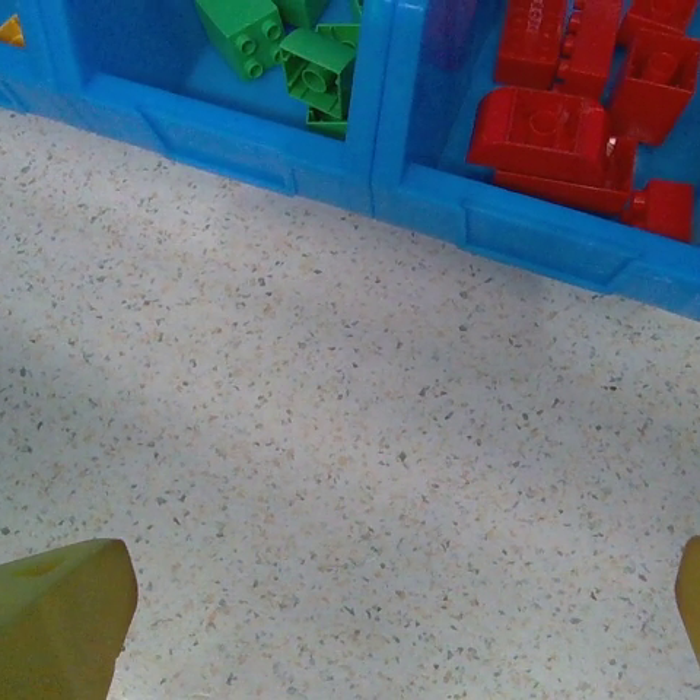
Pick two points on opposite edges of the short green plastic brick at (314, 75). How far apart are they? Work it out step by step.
Actual size ≈ 3.2 cm
Edges: (311, 105), (320, 35)
Size in pixels = √((320 − 311)² + (105 − 35)²) = 71 px
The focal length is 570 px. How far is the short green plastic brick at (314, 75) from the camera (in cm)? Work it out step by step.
Depth = focal length × actual size ÷ size in pixels = 570 × 3.2 ÷ 71 = 25.7 cm
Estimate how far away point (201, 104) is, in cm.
25.1
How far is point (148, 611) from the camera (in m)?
0.242
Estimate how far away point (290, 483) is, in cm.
25.6
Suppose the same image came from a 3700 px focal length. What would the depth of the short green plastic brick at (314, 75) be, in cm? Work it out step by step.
Depth = focal length × actual size ÷ size in pixels = 3700 × 3.2 ÷ 71 = 166.8 cm
